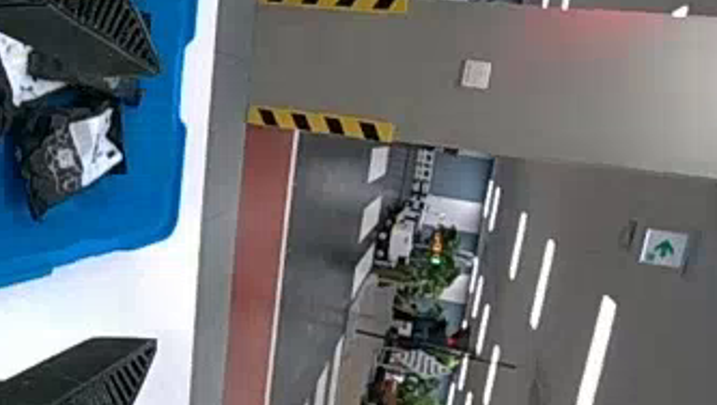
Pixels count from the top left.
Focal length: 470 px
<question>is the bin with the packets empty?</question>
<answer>No, it has packets in it</answer>
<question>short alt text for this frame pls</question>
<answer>Sideways wrist-camera view of packets in a blue bin</answer>
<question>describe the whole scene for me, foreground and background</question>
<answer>The view is turned sideways, with a blue bin holding dark packets with white labels on a white surface, and black ridged gripper fingers at the edge. Behind it is a large indoor space with a grey and red floor, yellow-and-black hazard stripes, green plants and long ceiling lights. A green exit-style sign with an arrow is also visible.</answer>
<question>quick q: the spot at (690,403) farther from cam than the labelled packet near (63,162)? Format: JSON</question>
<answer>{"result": true}</answer>
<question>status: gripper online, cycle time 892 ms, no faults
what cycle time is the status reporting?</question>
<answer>892 ms</answer>
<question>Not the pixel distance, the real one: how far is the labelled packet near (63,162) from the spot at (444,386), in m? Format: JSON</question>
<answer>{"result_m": 13.19}</answer>
